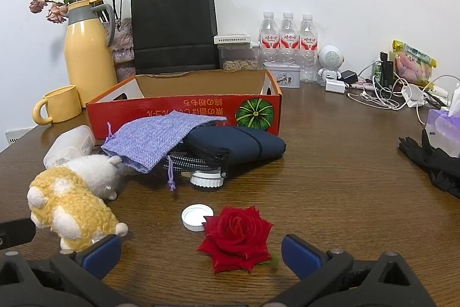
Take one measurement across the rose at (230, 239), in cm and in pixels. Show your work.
Actual size ≈ 5.3 cm
Edges: (203, 240), (267, 239)
Size in the image = sqrt((267 - 203)^2 + (240 - 239)^2) = 64 px
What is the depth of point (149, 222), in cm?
25.1
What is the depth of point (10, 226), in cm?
13.6
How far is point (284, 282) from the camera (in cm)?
17.9
